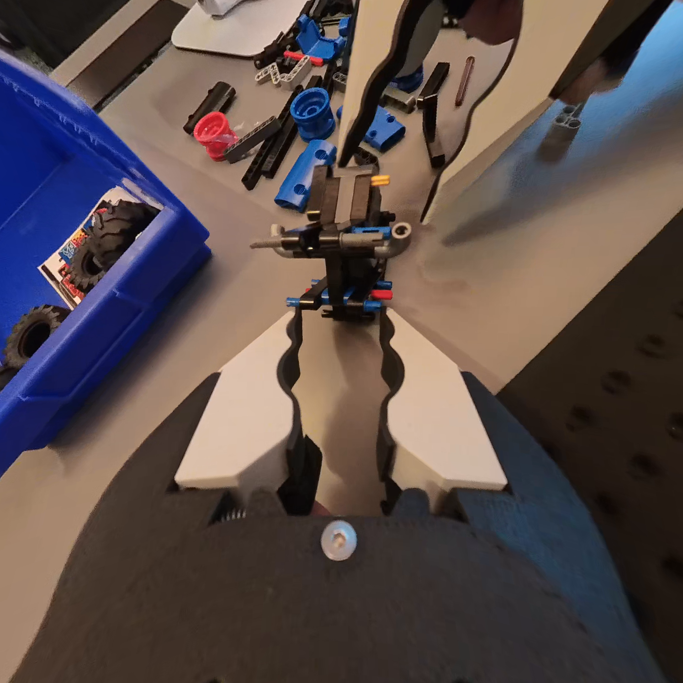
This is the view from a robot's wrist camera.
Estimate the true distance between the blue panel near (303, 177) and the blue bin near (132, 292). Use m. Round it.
0.14
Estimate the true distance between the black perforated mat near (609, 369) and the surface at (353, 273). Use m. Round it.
0.12
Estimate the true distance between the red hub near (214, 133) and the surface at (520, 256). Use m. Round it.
0.26
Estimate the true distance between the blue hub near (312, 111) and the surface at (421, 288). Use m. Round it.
0.17
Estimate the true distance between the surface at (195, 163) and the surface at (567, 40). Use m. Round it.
0.27
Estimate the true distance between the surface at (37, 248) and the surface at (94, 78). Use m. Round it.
0.25
